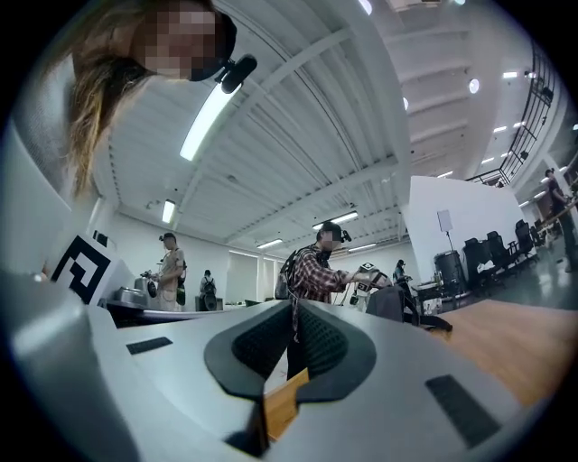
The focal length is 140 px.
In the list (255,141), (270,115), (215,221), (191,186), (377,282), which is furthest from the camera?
(215,221)

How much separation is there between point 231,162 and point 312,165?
1.349 metres

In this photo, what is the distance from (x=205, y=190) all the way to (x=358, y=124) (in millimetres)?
2969

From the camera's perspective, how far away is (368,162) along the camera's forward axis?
6.705 ft

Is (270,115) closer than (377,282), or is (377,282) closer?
(377,282)

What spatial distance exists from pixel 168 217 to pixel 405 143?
4.886 meters

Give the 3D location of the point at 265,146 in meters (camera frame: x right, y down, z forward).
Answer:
(-0.384, -1.239, 1.786)

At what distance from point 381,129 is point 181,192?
12.836 ft

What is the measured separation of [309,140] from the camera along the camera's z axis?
172.5cm

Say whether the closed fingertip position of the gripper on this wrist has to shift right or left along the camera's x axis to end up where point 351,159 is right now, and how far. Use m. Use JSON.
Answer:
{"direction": "right", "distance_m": 0.997}

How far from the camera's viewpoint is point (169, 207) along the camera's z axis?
2288 millimetres

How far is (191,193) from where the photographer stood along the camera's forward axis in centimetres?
227.3

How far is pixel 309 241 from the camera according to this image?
4.606 meters

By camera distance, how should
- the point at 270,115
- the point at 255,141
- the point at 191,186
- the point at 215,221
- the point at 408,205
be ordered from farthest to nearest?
the point at 215,221
the point at 408,205
the point at 191,186
the point at 255,141
the point at 270,115

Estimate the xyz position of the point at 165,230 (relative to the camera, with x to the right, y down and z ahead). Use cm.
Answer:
(-407.6, -1.3, 344.4)

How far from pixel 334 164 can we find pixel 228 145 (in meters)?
1.719

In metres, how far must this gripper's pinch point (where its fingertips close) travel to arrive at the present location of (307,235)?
4.605

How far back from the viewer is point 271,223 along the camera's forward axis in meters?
3.480

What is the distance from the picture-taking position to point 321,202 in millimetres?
3019

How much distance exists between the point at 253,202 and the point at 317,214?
5.338 feet

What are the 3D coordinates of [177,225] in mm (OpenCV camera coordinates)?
(-3471, -176, 3393)

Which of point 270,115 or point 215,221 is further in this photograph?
point 215,221

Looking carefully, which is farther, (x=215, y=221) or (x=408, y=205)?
(x=215, y=221)

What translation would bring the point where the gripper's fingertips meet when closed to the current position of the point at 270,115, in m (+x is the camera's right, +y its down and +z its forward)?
(-0.264, -1.506, 1.276)

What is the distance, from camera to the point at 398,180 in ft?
7.051

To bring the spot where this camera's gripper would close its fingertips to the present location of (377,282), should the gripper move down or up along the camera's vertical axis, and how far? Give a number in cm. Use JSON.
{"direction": "down", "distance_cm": 18.6}

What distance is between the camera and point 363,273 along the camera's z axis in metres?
0.605
